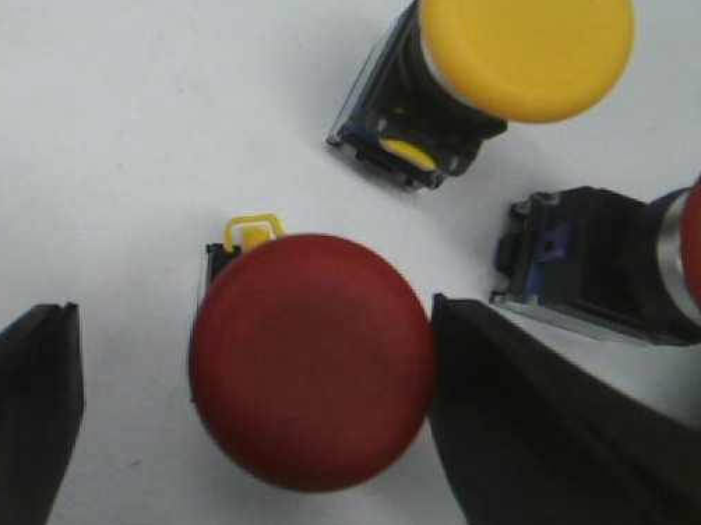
Prompt: Ignore everything else; how wide is the red button at (312, 352)?
A: 3.7 cm
B: 2.0 cm
Response: A: 3.7 cm

